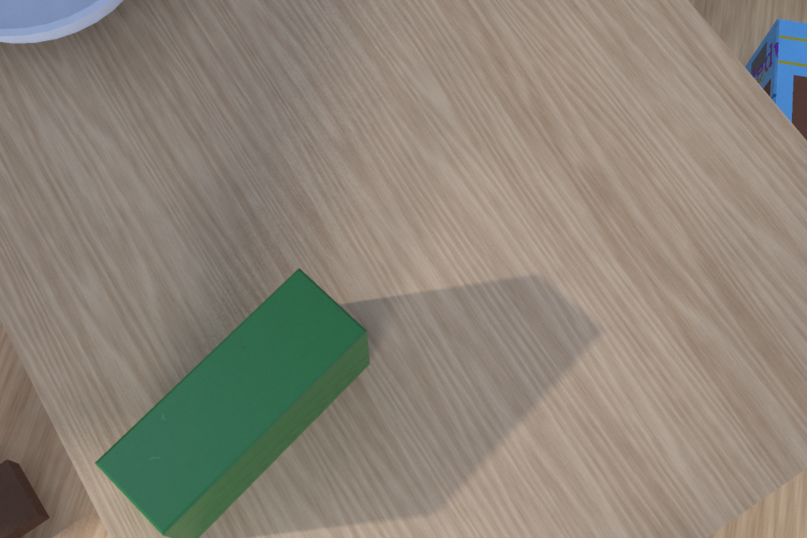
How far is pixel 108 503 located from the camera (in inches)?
11.77

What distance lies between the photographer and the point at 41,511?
51.5 cm

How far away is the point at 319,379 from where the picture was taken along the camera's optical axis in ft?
0.89

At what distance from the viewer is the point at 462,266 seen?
327 millimetres

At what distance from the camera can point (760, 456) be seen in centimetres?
30.7

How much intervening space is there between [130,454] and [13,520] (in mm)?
289

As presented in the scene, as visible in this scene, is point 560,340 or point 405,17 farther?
point 405,17

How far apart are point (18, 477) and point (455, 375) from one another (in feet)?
1.02

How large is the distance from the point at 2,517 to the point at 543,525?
0.34 meters

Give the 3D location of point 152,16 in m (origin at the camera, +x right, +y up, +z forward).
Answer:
(-0.095, 0.096, 0.358)

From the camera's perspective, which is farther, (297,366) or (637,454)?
(637,454)

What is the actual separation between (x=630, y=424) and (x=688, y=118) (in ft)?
0.38

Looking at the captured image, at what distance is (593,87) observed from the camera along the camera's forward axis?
0.35 meters

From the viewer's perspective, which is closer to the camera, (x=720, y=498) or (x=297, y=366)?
(x=297, y=366)

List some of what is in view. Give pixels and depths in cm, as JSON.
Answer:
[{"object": "block", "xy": [238, 409], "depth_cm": 26.6}]

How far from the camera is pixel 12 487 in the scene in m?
0.51

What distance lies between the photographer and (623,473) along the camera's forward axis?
11.99 inches

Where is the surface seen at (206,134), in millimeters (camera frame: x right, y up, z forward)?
(-71, 49, 342)
